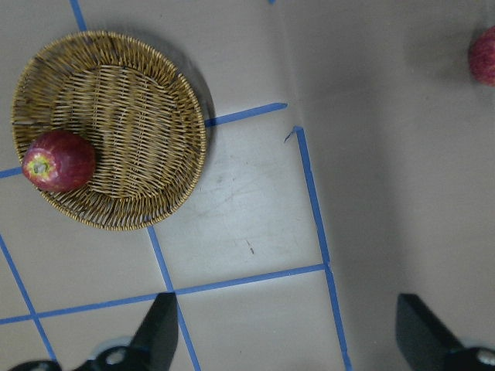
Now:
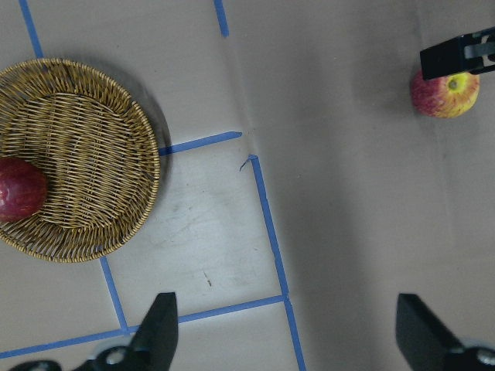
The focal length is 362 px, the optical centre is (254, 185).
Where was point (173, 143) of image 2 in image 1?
[217, 115]
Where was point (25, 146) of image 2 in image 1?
[72, 118]
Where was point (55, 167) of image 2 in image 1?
[102, 139]
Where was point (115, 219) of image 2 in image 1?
[161, 190]
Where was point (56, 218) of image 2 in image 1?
[105, 188]
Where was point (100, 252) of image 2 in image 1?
[149, 221]
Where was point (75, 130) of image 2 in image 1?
[120, 102]
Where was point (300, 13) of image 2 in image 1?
out of view
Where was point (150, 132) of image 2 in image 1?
[196, 105]
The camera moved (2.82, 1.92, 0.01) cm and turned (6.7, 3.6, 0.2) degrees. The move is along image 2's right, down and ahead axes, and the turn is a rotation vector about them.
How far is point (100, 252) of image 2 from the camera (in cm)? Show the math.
Match in image 1: (149, 221)
Lens distortion: small
With the camera's turn undone = (149, 221) rotated by (-6.7, -3.6, -0.2) degrees = (122, 266)
Shift in x = 122 − 100 = 22 px
Pixels from centre = 122 − 254 = -132 px
Depth = (focal length × move right − pixels from centre × move ahead) / shift = (362 × 2.82 − (-132) × 0.01) / 22 = (1020.84 − (-1.32)) / 22 = 1022.16 / 22 = 46.5 cm
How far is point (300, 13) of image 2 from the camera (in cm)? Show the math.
Match in image 1: out of view, so can't triangulate
Depth by eye ≈ 43.5 cm
